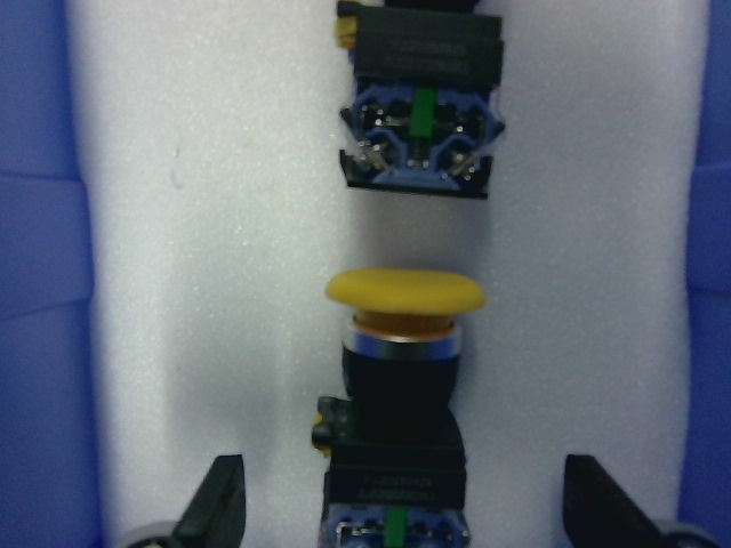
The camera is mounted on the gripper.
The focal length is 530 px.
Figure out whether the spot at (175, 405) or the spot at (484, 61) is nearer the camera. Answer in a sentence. Of the two, the spot at (484, 61) and the spot at (175, 405), the one nearest the camera is the spot at (484, 61).
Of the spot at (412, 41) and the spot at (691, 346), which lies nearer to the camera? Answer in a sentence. Checking the spot at (412, 41) against the spot at (691, 346), the one with less depth is the spot at (412, 41).
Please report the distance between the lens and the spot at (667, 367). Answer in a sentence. The spot at (667, 367) appears at a camera distance of 0.151 m.
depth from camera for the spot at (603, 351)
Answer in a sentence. In camera coordinates, the spot at (603, 351) has a depth of 0.151 m.
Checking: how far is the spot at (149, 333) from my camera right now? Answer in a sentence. The range from the camera to the spot at (149, 333) is 0.152 m.
